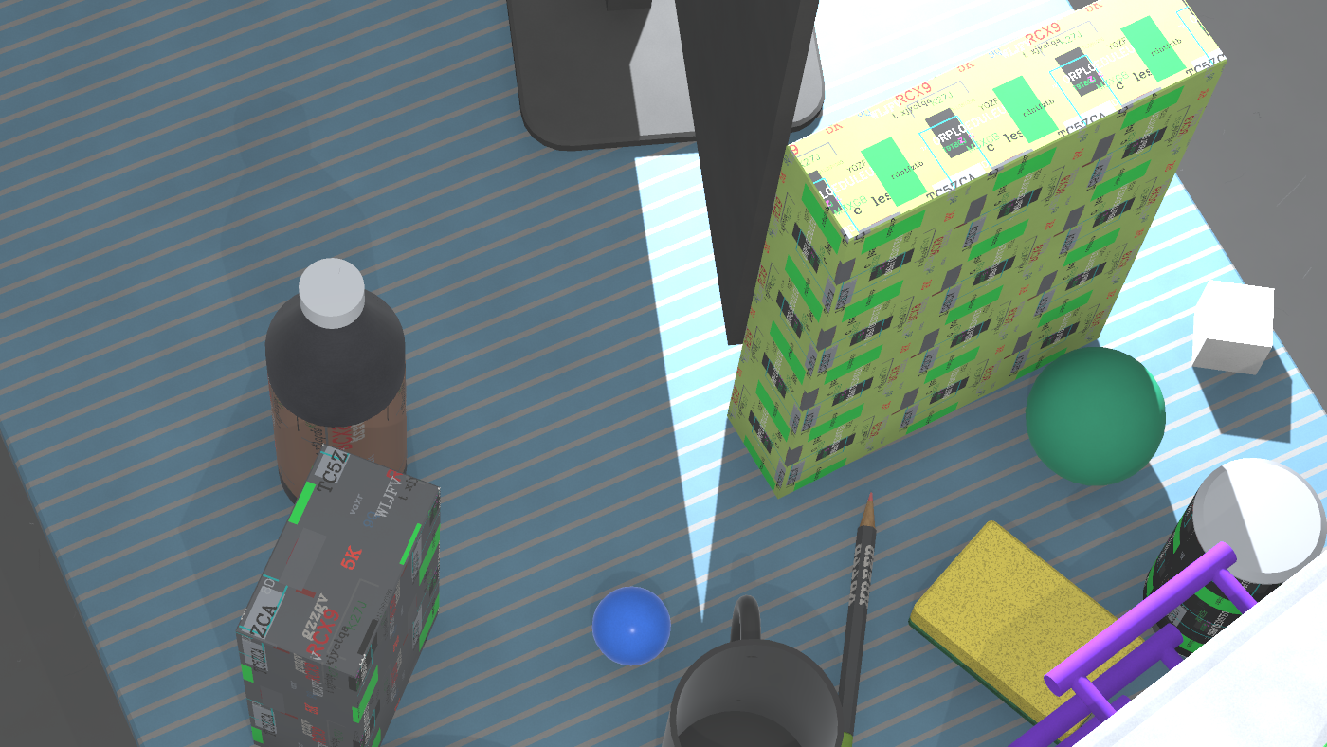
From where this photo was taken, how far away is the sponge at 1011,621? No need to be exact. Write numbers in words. Five feet
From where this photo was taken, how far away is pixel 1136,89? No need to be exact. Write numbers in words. Four feet
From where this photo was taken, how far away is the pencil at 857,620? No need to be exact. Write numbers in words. Five feet
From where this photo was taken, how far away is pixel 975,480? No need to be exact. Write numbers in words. Five feet
